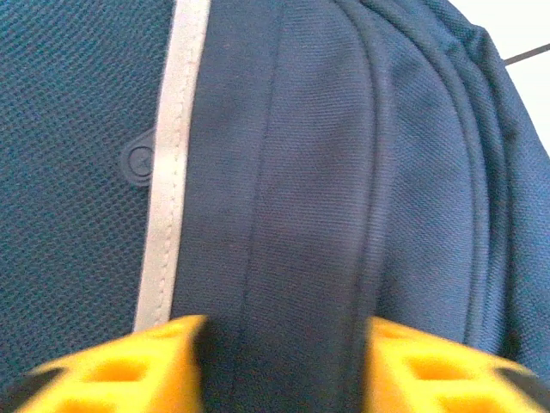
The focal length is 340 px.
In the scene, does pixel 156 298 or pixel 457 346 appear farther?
pixel 156 298

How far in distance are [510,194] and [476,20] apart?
0.346 feet

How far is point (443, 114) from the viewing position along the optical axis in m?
0.11

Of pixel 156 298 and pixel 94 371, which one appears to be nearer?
pixel 94 371

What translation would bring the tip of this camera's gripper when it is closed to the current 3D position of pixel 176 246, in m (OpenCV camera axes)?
(-0.029, -0.023, 0.005)

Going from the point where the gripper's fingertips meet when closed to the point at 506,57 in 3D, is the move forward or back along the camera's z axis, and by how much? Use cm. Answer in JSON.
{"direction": "forward", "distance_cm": 6.7}

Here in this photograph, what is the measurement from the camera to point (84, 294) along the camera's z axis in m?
0.11

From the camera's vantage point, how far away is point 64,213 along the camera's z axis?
0.349 feet

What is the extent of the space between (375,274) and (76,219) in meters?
0.09

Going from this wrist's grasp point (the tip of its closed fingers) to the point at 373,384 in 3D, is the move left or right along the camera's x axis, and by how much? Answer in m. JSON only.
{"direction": "right", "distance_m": 0.022}

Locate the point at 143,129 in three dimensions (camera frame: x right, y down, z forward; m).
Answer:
(-0.041, -0.025, 0.105)

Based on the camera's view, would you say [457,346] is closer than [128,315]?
Yes

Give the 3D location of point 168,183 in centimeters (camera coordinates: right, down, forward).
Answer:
(-3.0, -0.7, 9.9)

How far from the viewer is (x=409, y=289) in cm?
9.5

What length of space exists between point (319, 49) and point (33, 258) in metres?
0.11

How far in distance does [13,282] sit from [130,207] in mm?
49

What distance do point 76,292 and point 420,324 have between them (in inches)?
4.20

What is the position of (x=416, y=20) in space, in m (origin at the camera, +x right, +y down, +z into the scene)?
(0.047, -0.062, 0.111)

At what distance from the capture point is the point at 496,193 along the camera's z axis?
11.0 centimetres

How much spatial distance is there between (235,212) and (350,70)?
0.164 feet

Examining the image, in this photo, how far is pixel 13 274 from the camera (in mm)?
111

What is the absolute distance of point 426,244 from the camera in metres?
0.10

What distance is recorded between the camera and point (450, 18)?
0.381ft

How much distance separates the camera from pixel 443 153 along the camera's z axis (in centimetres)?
10.5

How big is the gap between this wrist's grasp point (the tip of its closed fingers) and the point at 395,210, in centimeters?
4.9
